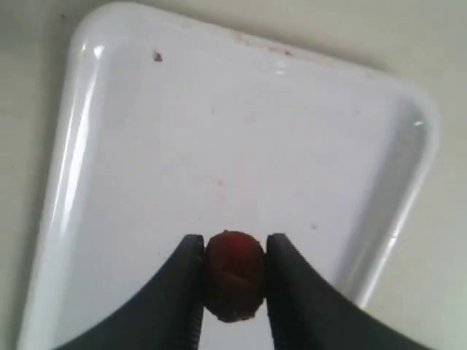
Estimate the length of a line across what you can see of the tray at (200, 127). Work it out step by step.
Real size ≈ 20.7 cm
Edges: (50, 172), (399, 232)
Size in the image = √((399 - 50)² + (232 - 172)²) = 354 px
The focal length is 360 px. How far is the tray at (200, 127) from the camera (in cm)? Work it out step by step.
Depth = focal length · real size / size in the image = 360 · 20.7 / 354 = 21.1 cm
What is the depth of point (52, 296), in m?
0.236
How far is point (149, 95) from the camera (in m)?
0.203
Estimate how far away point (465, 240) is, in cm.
21.1
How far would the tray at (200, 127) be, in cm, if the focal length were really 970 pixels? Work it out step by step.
Depth = focal length · real size / size in the image = 970 · 20.7 / 354 = 56.7 cm
